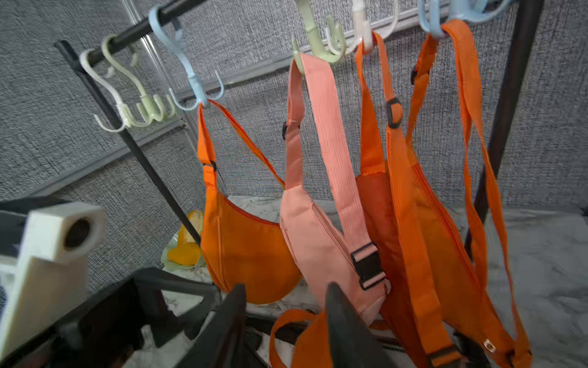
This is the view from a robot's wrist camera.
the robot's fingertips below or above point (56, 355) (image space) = Above.
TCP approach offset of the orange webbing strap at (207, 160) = 9.4 in.
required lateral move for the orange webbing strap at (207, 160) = Left.
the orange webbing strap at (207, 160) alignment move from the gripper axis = 5.0 in to the left / 1.3 in down.
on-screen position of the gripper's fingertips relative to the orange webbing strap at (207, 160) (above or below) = Below.
